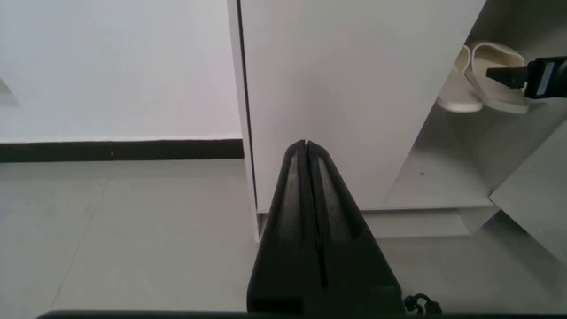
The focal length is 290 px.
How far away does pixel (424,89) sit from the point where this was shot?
12.4in
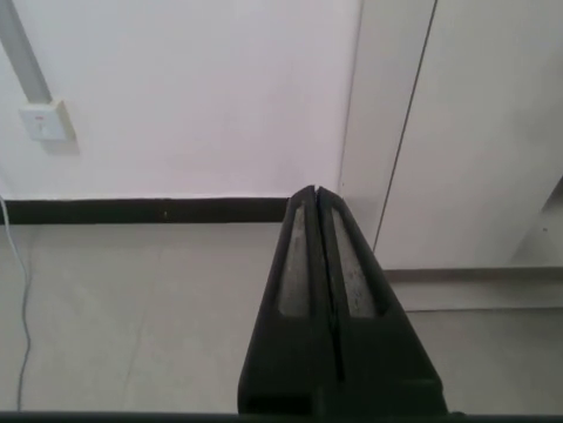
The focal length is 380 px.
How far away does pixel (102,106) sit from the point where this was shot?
25.3in
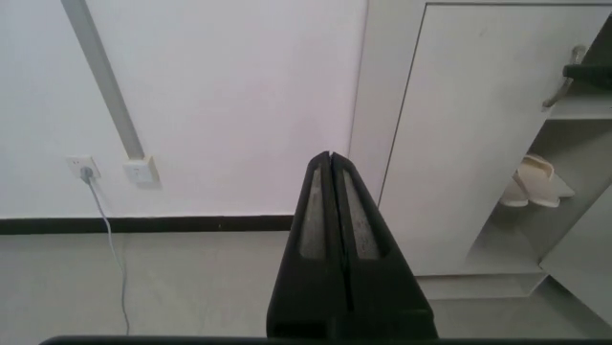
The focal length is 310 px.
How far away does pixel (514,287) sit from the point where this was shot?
33.1in
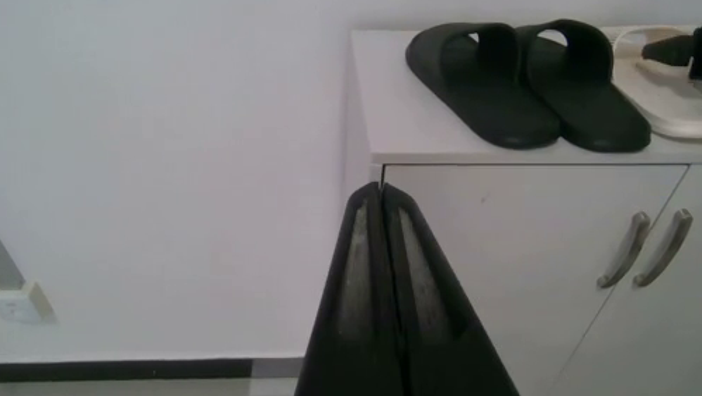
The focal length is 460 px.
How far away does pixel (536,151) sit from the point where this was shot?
12.4in
